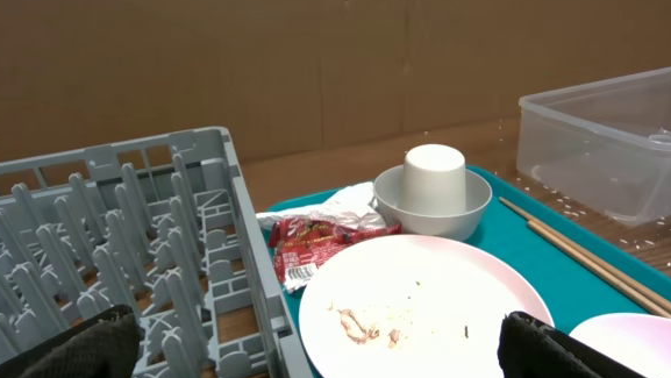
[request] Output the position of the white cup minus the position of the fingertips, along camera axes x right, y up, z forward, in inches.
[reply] 4.2, 1.5, 10.5
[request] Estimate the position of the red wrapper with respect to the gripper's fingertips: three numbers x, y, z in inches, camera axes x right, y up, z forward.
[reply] -0.6, -0.4, 10.3
